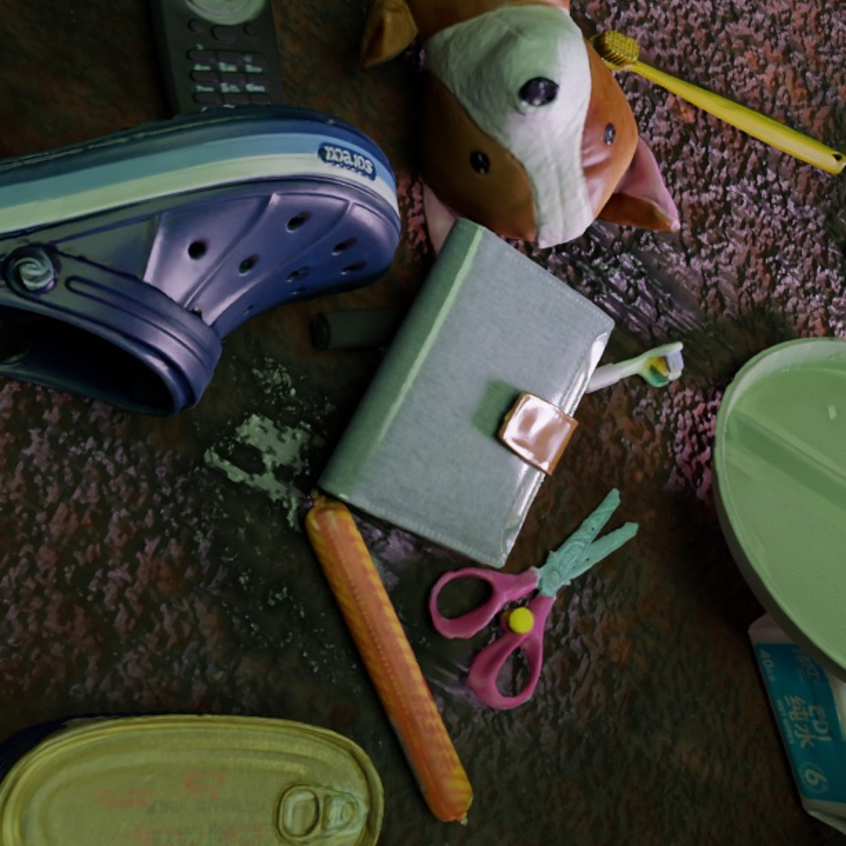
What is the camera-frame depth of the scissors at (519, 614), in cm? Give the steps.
Edges: (433, 628), (638, 524)
Actual span across the line of sight ≈ 11.0 cm
Apparent span = sqrt((638 - 433)^2 + (628 - 524)^2) = 230 px
Focal length ≈ 1270 px
Distance from the camera = focal length * actual span / apparent span = 1270 * 11.0 / 230 = 60.7 cm
